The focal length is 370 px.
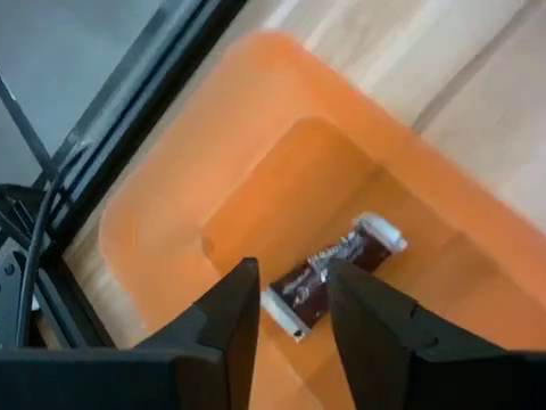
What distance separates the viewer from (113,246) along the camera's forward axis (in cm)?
17.4

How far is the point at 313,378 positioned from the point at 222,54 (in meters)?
0.200

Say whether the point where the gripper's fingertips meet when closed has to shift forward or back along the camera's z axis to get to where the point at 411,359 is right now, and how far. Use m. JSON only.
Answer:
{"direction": "back", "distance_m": 0.051}

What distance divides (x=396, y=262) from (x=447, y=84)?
3.55 inches

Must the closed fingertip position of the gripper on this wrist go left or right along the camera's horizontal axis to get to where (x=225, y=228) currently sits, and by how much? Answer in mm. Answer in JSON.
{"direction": "left", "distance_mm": 35}

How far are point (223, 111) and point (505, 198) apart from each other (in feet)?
0.432

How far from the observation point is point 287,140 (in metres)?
0.212

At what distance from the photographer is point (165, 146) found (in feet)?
0.543

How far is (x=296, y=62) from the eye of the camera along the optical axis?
6.38 inches

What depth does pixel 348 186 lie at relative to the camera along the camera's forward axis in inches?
7.66

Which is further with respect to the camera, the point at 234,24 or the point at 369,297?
the point at 234,24

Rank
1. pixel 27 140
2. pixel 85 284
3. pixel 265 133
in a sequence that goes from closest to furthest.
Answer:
pixel 265 133 < pixel 85 284 < pixel 27 140

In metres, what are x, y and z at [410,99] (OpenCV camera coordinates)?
(0.069, -0.053, 0.188)

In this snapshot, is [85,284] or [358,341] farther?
[85,284]

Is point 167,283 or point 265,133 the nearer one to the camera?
point 167,283

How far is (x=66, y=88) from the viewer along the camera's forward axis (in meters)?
1.563

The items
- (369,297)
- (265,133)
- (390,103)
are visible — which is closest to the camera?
(369,297)

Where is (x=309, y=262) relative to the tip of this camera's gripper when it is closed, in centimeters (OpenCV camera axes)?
(1.2, 0.8, 7.1)

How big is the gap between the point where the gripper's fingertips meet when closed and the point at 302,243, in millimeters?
91

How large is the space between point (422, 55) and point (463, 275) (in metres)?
0.110

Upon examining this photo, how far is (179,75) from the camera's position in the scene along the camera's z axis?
9.42 inches

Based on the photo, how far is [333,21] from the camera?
0.211 metres

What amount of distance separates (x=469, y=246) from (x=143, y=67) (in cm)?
22.4

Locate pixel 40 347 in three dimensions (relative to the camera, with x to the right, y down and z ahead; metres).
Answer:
(-0.163, 0.100, 0.249)

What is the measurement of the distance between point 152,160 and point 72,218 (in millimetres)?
132

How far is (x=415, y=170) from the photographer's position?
0.599 feet

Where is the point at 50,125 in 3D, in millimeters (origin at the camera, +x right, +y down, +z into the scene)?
(-974, -346, 1572)
